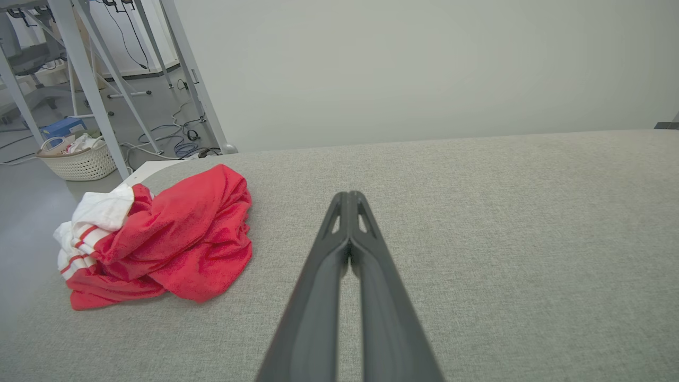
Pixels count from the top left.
Input: How far from the point at (623,99) is the point at (445,109) in inches?
Output: About 16.0 inches
Input: What depth would a depth sensor at the camera report for the point at (244,37) in inches?
Output: About 22.2 inches
Input: i need the depth for the point at (219,70)
In inches, please.
Output: About 24.4 inches
Input: From the camera's viewpoint, is the point at (623,99) closer in than the point at (96,163)? Yes or no?
Output: Yes
Input: The point at (429,116): less than 10 inches from camera? Yes or no?
Output: No
Input: Tell me the distance from the camera to the point at (379,158). In inches, please.
Output: About 16.1 inches
Input: How much distance lies between the point at (379,158) and the point at (96,163), point to point in inches?
Output: About 51.6 inches
